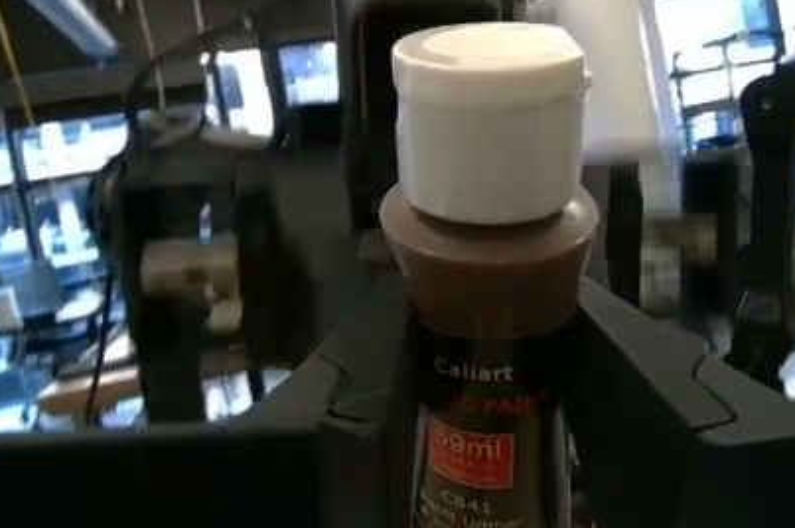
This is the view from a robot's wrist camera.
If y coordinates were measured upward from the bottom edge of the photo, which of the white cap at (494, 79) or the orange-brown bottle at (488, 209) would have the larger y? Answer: the white cap
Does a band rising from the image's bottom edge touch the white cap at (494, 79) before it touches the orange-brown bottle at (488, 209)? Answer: no
